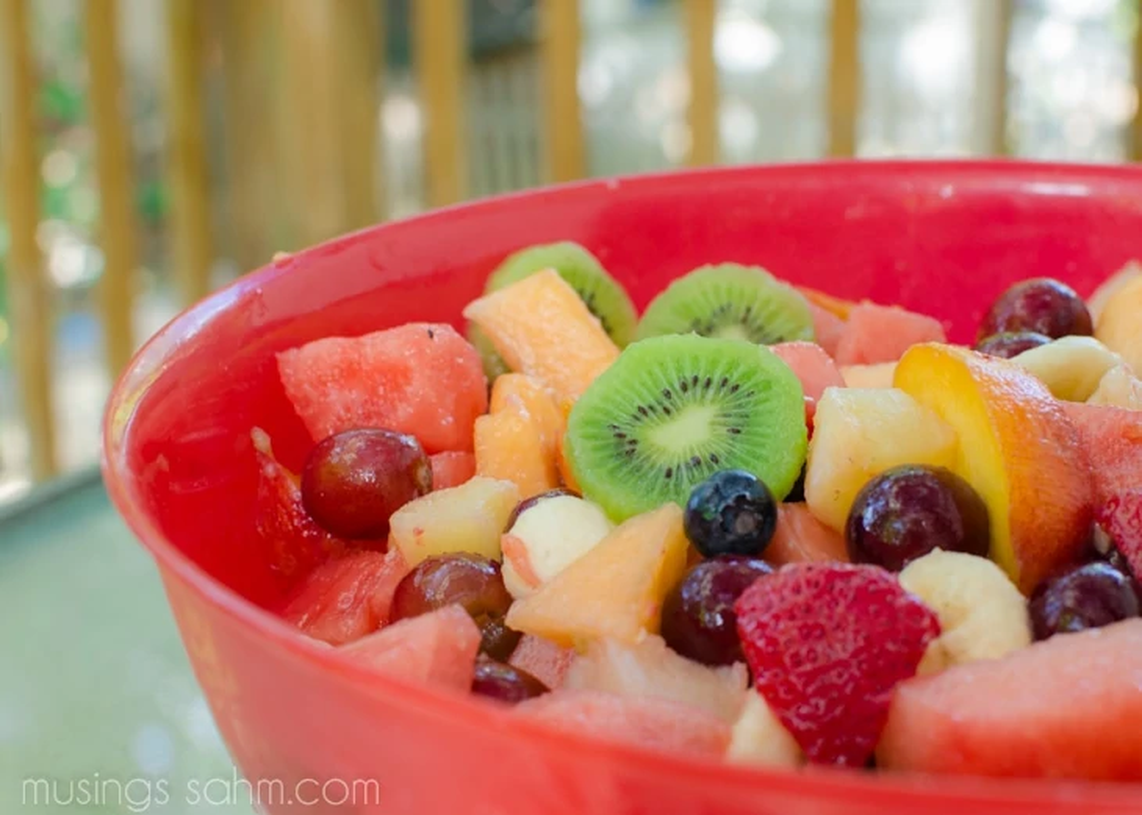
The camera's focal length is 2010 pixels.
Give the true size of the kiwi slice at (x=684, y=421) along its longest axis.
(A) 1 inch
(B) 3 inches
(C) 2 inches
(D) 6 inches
C
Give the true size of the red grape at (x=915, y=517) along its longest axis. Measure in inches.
1 inch
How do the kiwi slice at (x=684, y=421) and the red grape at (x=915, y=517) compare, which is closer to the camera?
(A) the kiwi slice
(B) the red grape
B
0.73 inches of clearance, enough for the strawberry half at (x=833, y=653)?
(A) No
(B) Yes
A
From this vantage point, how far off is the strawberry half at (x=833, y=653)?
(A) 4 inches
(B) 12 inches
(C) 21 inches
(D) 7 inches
B
